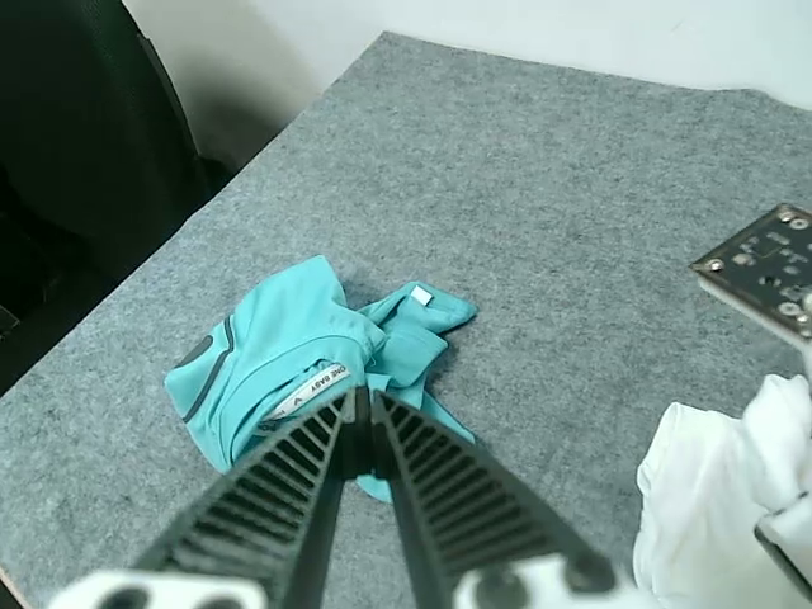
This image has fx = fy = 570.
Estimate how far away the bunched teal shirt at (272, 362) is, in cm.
35.4
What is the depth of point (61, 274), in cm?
109.9
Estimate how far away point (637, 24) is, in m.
0.486
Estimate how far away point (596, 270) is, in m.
0.399
